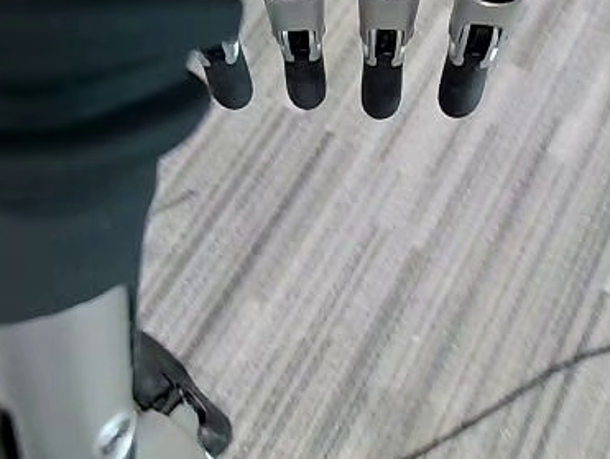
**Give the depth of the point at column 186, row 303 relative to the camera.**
62.2 centimetres.

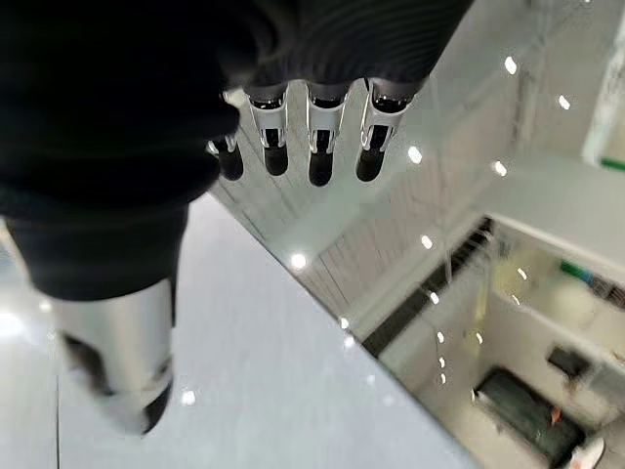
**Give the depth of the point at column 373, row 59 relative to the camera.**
6.9 centimetres.

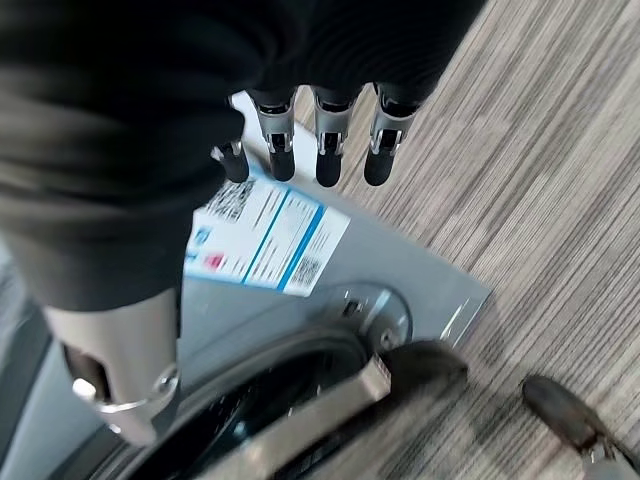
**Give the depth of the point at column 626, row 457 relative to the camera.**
45.0 centimetres.

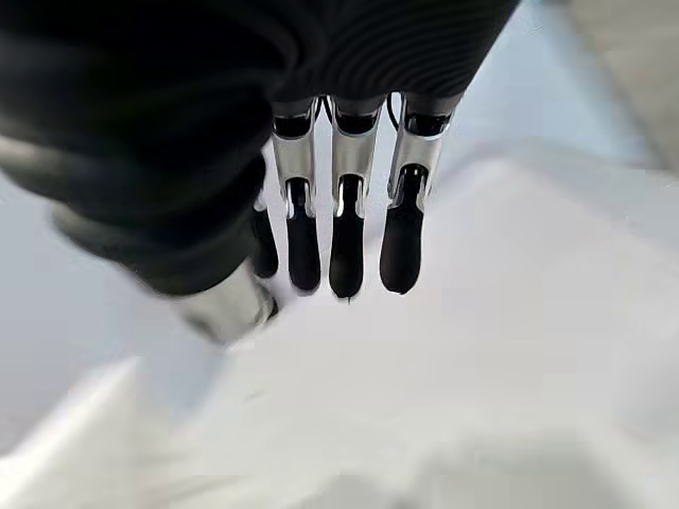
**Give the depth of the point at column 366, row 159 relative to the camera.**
13.5 centimetres.

